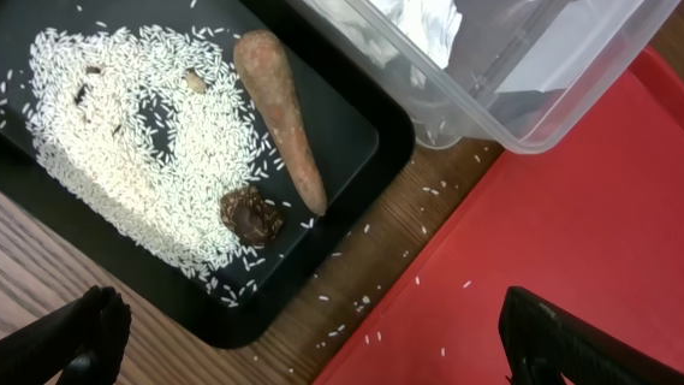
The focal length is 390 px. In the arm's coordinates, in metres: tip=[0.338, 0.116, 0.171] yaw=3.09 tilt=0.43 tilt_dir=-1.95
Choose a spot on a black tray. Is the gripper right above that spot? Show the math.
Black tray: at (1, 24)
Spot straight below the gripper: (275, 206)
Gap right in the picture ≈ -0.170 m
Gap up in the picture ≈ 0.114 m
Picture right, in the arm's axes = (cos(yaw), sin(yaw)) = (cos(3.09), sin(3.09)) = (-0.999, 0.052)
Picture up, in the arm's axes = (-sin(yaw), cos(yaw)) = (-0.052, -0.999)
Move = gap right × picture right + gap up × picture up = -0.170 × (-0.999, 0.052) + 0.114 × (-0.052, -0.999) = (0.164, -0.123) m
Goal = tip + move = (0.338, 0.116) + (0.164, -0.123) = (0.502, -0.007) m
Distance to move = √(0.164² + (-0.123)²) = 0.205 m
Lined up (within 0.02 m)? 0.205 ≥ 0.02, so no
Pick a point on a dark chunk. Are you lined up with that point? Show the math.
Dark chunk: at (250, 213)
Spot straight below the gripper: (275, 206)
Gap right in the picture ≈ -0.016 m
Gap up in the picture ≈ -0.001 m
Picture right, in the arm's axes = (cos(yaw), sin(yaw)) = (cos(3.09), sin(3.09)) = (-0.999, 0.052)
Picture up, in the arm's axes = (-sin(yaw), cos(yaw)) = (-0.052, -0.999)
Move = gap right × picture right + gap up × picture up = -0.016 × (-0.999, 0.052) + (-0.001) × (-0.052, -0.999) = (0.016, 0.000) m
Goal = tip + move = (0.338, 0.116) + (0.016, 0.000) = (0.354, 0.116) m
Distance to move = √(0.016² + 0.000²) = 0.016 m
Lined up (within 0.02 m)? 0.016 < 0.02, so yes
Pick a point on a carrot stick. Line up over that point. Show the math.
Carrot stick: at (284, 114)
Spot straight below the gripper: (275, 206)
Gap right in the picture ≈ 0.004 m
Gap up in the picture ≈ 0.060 m
Picture right, in the arm's axes = (cos(yaw), sin(yaw)) = (cos(3.09), sin(3.09)) = (-0.999, 0.052)
Picture up, in the arm's axes = (-sin(yaw), cos(yaw)) = (-0.052, -0.999)
Move = gap right × picture right + gap up × picture up = 0.004 × (-0.999, 0.052) + 0.060 × (-0.052, -0.999) = (-0.007, -0.060) m
Goal = tip + move = (0.338, 0.116) + (-0.007, -0.060) = (0.331, 0.056) m
Distance to move = √((-0.007)² + (-0.060)²) = 0.060 m
Lined up to begin with (within 0.02 m)? 0.060 ≥ 0.02, so no
